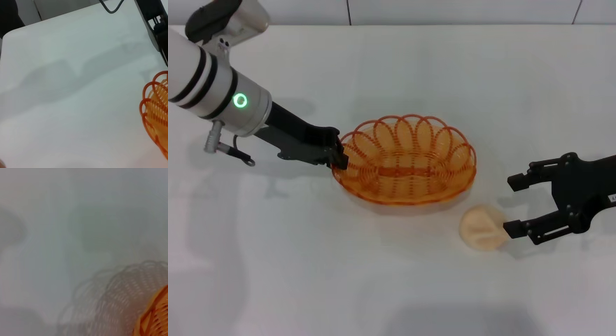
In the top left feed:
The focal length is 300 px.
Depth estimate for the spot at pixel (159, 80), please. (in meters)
About 0.455 meters
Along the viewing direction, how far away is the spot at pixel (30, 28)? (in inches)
About 28.4 inches
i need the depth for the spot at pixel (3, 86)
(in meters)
About 0.550 meters
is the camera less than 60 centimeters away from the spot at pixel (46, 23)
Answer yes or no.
No
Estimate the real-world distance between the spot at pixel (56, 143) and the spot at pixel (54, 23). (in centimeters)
About 37.5 centimeters
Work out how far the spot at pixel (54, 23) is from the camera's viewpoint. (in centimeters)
About 71.1 centimeters
